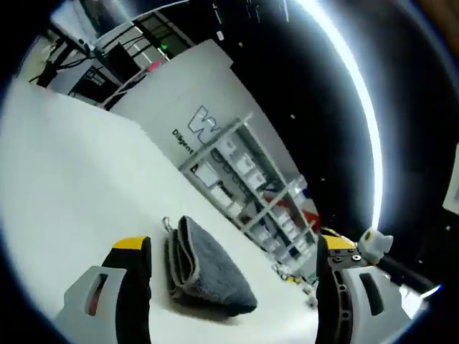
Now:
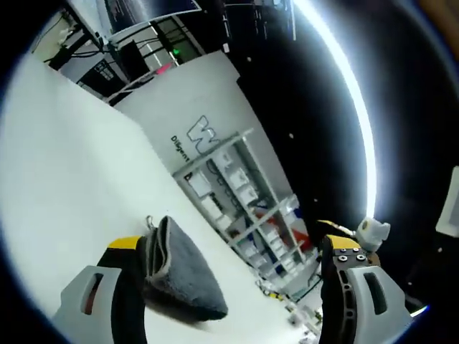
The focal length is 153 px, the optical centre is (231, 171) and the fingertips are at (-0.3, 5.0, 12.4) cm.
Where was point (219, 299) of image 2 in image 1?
[248, 293]
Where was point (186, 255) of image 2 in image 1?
[210, 253]
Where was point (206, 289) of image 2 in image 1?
[235, 285]
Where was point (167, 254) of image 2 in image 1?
[194, 257]
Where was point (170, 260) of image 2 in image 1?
[198, 264]
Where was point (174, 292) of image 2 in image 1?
[208, 296]
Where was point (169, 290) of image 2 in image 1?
[202, 294]
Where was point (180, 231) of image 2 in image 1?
[199, 228]
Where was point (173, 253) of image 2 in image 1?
[198, 254]
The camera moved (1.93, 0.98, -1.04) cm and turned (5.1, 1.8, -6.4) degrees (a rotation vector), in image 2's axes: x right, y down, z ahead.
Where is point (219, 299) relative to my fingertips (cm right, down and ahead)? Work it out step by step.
Same point in image 1: (248, 293)
Lens distortion: too large to triangulate
Depth by eye ≈ 18.8 cm
Right of the camera ≈ -2.0 cm
Down from the camera ≈ 21.6 cm
Offset = (right, down, depth) - fingertips = (-2.0, 21.6, 18.8) - (-0.3, 5.0, 12.4) = (-1.7, 16.6, 6.4) cm
Would closing now pinch that exact spot? no
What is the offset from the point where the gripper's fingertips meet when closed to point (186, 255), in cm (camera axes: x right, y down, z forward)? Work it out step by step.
Same point in image 1: (210, 253)
Lens distortion: too large to triangulate
Depth by eye ≈ 24.4 cm
Right of the camera ≈ -8.4 cm
Down from the camera ≈ 15.6 cm
Offset = (right, down, depth) - fingertips = (-8.4, 15.6, 24.4) - (-0.3, 5.0, 12.4) = (-8.1, 10.6, 12.0) cm
Would closing now pinch that exact spot? no
